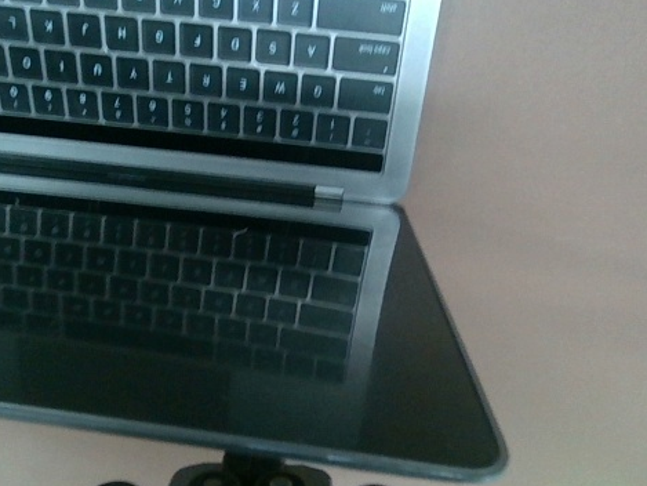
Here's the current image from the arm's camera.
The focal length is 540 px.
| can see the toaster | nope |
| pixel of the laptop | [130, 263] |
